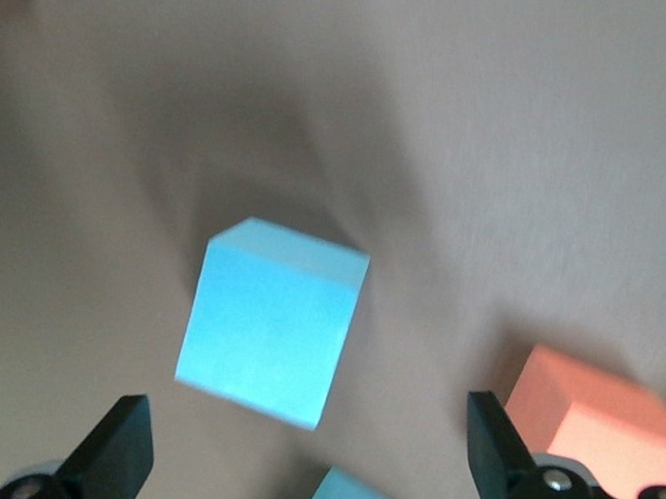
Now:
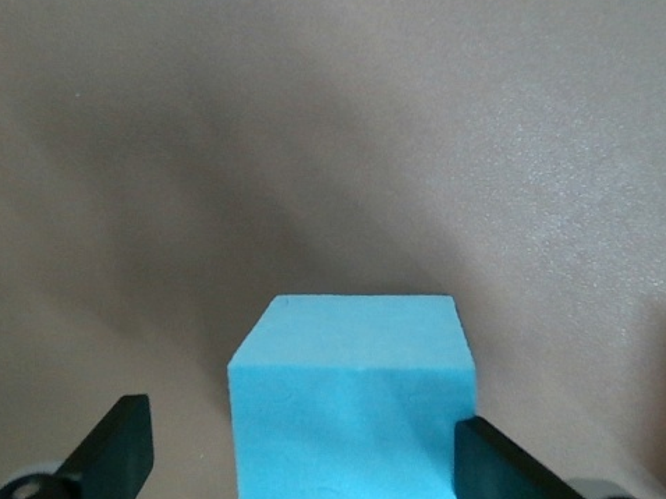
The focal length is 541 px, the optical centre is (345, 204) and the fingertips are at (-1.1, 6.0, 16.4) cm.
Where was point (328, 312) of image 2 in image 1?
[281, 238]
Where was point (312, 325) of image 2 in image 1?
[268, 241]
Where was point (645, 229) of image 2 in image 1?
[510, 251]
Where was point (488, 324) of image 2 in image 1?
[385, 282]
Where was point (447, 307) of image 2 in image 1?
[359, 259]
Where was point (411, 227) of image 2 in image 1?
[353, 201]
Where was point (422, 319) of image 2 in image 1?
[342, 261]
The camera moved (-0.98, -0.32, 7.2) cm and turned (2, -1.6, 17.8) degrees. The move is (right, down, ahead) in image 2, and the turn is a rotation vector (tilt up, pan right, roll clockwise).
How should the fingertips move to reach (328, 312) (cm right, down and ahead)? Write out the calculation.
In image 1: (281, 238)
Lens distortion: small
With the camera's turn undone = (281, 238) rotated by (-2, 1.6, -17.8) degrees = (312, 272)
Disparity in y = 272 - 312 = -40 px
Pixels from centre = 272 - 204 = 68 px
Depth = (focal length * move down - pixels from centre * move ahead) / disparity = (541 * (-0.32) - 68 * 7.2) / (-40) = (-173.12 - 489.6) / (-40) = -662.72 / (-40) = 16.6 cm
Right of the camera = (x - centre x) * depth / focal length = (328 - 345) * 16.6 / 541 = -0.5 cm
Down from the camera = (y - centre y) * depth / focal length = (312 - 204) * 16.6 / 541 = 3.3 cm
From the fingertips = (right, down, depth) - fingertips = (-0.5, 3.3, 16.6) - (-1.1, 6.0, 16.4) = (0.6, -2.7, 0.2) cm
Between the fingers? no
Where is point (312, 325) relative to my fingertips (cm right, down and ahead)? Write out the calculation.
In image 1: (268, 241)
Lens distortion: small
With the camera's turn undone = (268, 241) rotated by (-2, 1.6, -17.8) degrees = (301, 279)
Disparity in y = 279 - 325 = -46 px
Pixels from centre = 279 - 204 = 75 px
Depth = (focal length * move down - pixels from centre * move ahead) / disparity = (541 * (-0.32) - 75 * 7.2) / (-46) = (-173.12 - 540) / (-46) = -713.12 / (-46) = 15.5 cm
Right of the camera = (x - centre x) * depth / focal length = (312 - 345) * 15.5 / 541 = -0.9 cm
Down from the camera = (y - centre y) * depth / focal length = (325 - 204) * 15.5 / 541 = 3.5 cm
From the fingertips = (right, down, depth) - fingertips = (-0.9, 3.5, 15.5) - (-1.1, 6.0, 16.4) = (0.2, -2.5, -0.9) cm
Between the fingers? no
